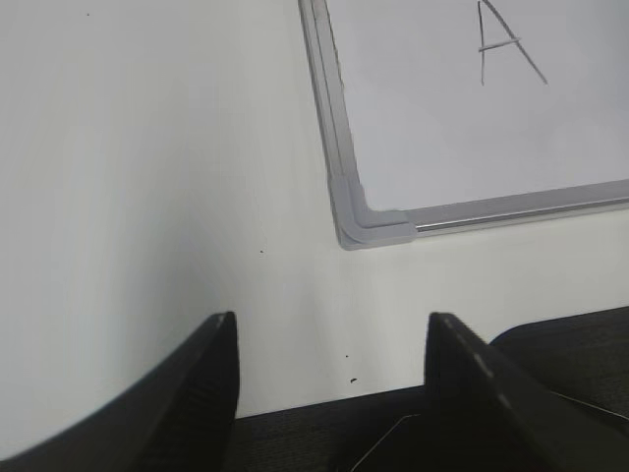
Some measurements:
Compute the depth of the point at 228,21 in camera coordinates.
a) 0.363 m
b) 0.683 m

a

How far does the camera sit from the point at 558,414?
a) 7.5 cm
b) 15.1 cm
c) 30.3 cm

a

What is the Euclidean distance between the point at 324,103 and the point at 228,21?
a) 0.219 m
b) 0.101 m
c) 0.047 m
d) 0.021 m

b

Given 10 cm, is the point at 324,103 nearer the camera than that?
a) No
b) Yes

a

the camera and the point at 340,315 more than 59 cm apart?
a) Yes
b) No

b

